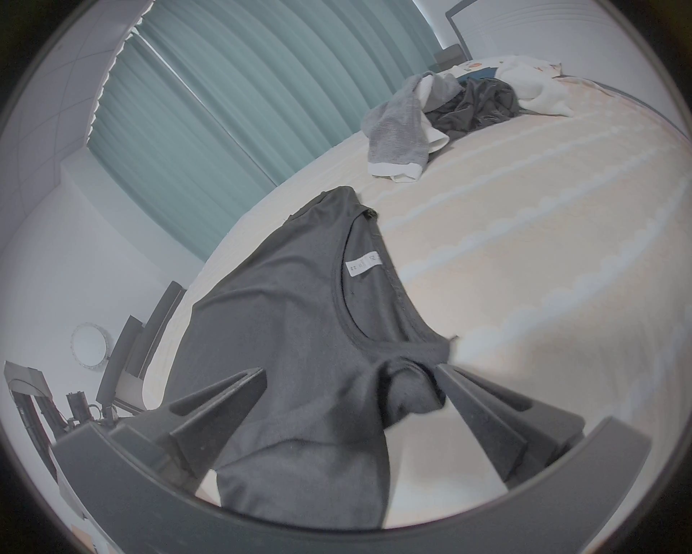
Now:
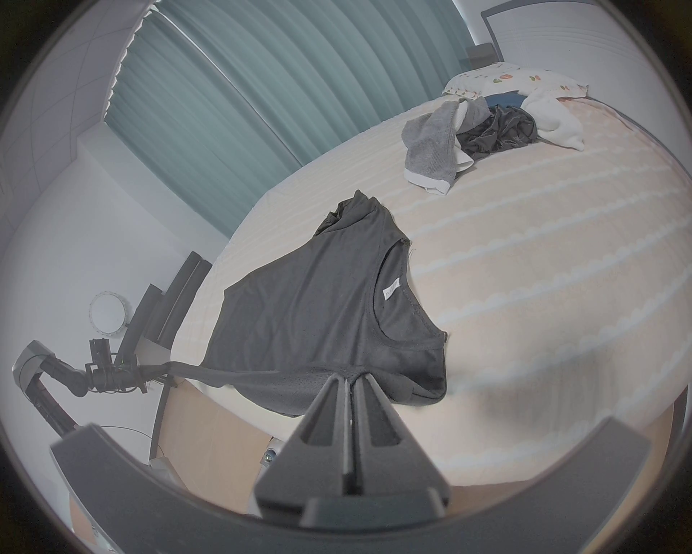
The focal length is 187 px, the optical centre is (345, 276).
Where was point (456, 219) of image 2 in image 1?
[436, 204]
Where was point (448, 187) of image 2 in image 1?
[420, 171]
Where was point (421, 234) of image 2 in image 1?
[390, 229]
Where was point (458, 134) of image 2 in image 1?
[427, 112]
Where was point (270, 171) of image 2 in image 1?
[246, 194]
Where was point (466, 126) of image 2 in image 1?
[435, 101]
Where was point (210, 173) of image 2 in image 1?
[187, 199]
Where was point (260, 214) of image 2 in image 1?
[231, 238]
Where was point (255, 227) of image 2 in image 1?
[224, 251]
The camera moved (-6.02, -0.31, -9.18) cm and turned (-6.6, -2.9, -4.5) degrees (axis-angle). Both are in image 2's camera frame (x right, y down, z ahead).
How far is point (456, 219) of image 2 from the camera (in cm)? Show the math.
Same point in image 1: (436, 204)
Lens distortion: too large to triangulate
Depth ≈ 26.7 cm
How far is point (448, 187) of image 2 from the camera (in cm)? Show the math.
Same point in image 1: (420, 171)
Lens distortion: too large to triangulate
Depth ≈ 30.9 cm
